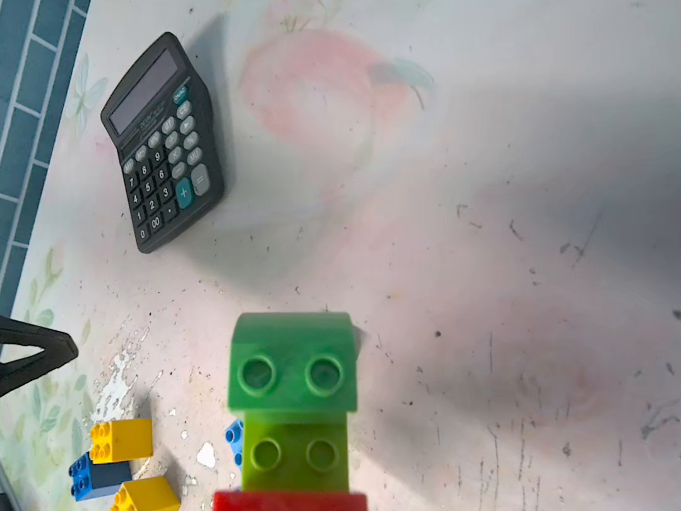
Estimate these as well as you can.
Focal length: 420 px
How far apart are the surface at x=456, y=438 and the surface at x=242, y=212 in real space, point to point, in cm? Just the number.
22.3
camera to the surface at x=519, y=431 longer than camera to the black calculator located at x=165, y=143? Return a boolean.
False
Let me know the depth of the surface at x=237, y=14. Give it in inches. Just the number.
16.0
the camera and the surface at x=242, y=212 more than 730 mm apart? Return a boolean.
False
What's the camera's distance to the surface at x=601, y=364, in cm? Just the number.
20.1
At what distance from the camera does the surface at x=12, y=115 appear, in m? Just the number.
0.611
